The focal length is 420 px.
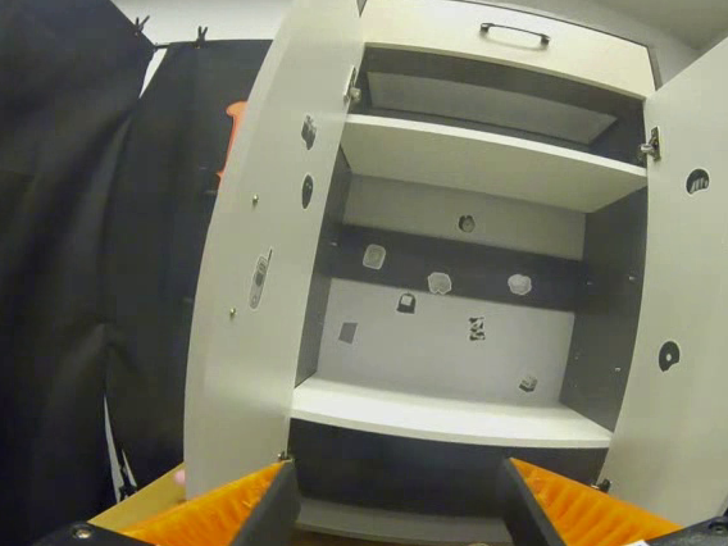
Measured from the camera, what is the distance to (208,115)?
1.05 metres

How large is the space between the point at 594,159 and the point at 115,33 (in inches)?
51.26

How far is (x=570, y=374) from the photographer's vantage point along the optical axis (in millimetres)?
707

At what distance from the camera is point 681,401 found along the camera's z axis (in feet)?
1.11

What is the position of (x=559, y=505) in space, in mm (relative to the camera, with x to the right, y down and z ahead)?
(59, 83, 98)

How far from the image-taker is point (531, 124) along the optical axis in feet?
2.43

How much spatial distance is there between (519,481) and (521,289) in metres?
0.70

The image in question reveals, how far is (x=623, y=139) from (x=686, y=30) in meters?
2.04

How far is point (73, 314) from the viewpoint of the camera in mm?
860

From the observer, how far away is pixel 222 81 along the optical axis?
1.06 m

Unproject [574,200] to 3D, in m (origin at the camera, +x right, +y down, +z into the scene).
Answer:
(0.405, -0.160, 0.706)

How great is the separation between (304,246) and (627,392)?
19.38 inches

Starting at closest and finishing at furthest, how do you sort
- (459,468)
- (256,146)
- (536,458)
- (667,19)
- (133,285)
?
1. (256,146)
2. (536,458)
3. (459,468)
4. (133,285)
5. (667,19)

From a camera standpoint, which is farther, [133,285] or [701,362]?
[133,285]

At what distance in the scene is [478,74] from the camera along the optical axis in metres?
0.59

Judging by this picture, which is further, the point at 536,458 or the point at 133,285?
the point at 133,285

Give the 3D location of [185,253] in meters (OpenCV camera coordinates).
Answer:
(-0.476, -0.058, 1.017)

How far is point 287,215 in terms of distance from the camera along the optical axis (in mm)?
394

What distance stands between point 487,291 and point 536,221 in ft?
0.65

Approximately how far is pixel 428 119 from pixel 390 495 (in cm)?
82.9

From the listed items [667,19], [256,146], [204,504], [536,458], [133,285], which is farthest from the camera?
[667,19]

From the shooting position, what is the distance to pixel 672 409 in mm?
352

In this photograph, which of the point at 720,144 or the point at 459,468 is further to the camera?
the point at 459,468
